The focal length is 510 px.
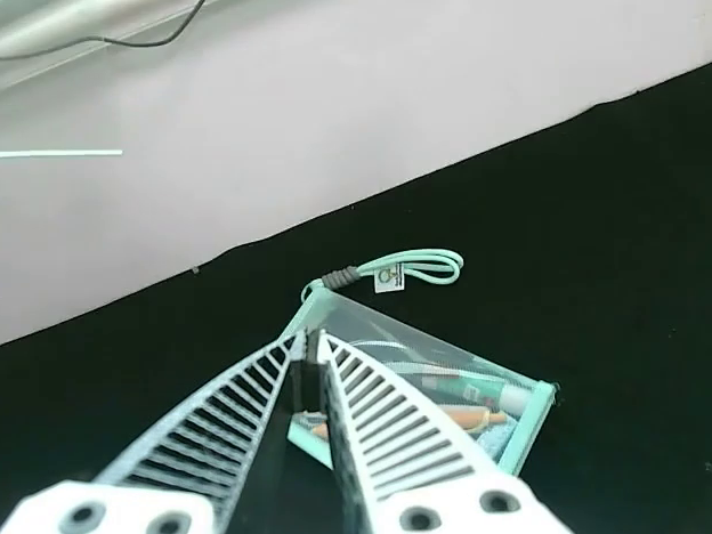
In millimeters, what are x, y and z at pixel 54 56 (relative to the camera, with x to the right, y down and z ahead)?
(-212, -148, 365)

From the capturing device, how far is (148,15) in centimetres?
36.4

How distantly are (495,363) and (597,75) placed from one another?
31.9 centimetres

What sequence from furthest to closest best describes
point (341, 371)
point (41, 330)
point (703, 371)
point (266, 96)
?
point (41, 330)
point (266, 96)
point (703, 371)
point (341, 371)

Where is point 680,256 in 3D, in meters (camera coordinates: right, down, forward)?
(0.262, -0.009, 0.416)

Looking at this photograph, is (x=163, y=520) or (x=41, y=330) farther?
(x=41, y=330)

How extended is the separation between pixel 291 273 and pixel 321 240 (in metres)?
0.048

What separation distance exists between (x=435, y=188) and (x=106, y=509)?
0.498 meters

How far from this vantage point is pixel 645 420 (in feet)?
1.143

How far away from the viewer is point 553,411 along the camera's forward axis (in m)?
0.370

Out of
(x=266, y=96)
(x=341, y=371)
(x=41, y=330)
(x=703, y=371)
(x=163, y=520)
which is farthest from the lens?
(x=41, y=330)

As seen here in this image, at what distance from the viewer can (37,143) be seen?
43.9cm

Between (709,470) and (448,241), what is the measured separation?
26.7cm

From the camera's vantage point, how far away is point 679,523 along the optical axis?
30.6 centimetres

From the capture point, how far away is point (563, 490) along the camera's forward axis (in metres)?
0.336

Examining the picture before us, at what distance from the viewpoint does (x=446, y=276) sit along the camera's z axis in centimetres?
47.2

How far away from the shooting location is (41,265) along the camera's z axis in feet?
1.743

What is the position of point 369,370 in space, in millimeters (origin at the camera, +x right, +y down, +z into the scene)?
(3, 23, 116)

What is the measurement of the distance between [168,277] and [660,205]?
49.7 centimetres

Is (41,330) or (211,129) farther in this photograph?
(41,330)

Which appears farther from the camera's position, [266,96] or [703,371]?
[266,96]

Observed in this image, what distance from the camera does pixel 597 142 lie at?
1.691ft

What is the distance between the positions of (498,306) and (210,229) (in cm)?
30.5
